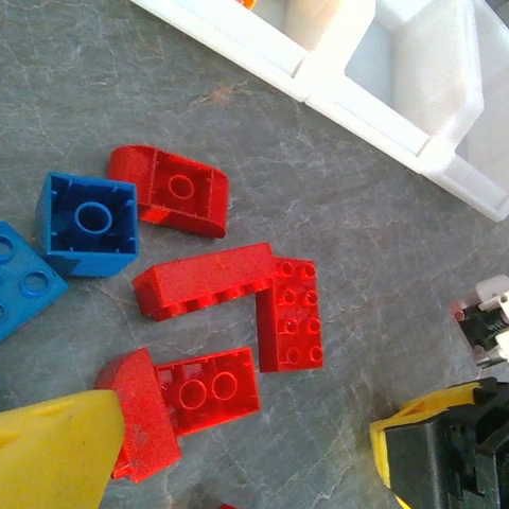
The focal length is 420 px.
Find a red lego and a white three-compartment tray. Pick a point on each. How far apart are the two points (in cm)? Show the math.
Red lego: pixel (181, 193), depth ~ 21.3 cm
White three-compartment tray: pixel (429, 79), depth ~ 35.3 cm
Difference in the image plane ~ 20.3 cm
Depth difference = 35.3 - 21.3 = 14.0 cm
Straight-line distance = sqrt(difference in the image plane**2 + depth difference**2) = sqrt(20.3**2 + 14.0**2) = 24.7 cm
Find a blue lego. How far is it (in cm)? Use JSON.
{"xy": [85, 214], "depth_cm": 16.3}
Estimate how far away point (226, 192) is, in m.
0.23
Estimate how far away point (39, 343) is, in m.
0.17
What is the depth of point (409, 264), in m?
0.34
